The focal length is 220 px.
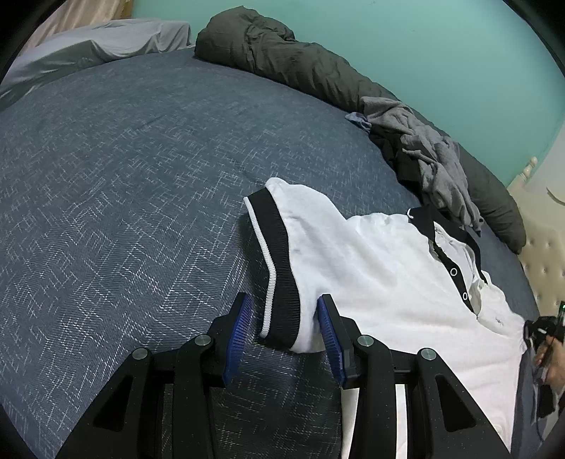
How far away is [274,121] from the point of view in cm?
34.0

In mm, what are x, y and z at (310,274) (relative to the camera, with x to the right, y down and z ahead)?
(16, 20, 129)

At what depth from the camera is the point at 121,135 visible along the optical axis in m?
0.192

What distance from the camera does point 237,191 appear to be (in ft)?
0.678

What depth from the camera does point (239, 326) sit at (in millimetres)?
89

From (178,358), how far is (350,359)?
0.061 metres

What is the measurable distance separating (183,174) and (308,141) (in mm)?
223

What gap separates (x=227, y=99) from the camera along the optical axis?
1.125ft

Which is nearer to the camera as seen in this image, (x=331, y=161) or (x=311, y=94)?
(x=331, y=161)

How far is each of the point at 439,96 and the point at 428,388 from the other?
118.4cm

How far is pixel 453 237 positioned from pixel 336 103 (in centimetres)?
50.2

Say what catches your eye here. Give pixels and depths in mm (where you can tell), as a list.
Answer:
- crumpled grey garment (434, 166): 356 mm
- white polo shirt (371, 275)
- bed (124, 177): 156 mm
- rolled dark grey duvet (283, 60): 475 mm

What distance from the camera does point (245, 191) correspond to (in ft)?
0.684

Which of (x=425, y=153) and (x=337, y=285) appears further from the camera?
(x=425, y=153)

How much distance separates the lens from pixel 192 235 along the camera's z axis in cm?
15.6

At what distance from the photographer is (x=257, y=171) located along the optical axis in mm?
238

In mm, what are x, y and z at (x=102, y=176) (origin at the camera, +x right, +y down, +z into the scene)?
(-171, -61, 145)

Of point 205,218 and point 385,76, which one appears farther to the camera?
point 385,76
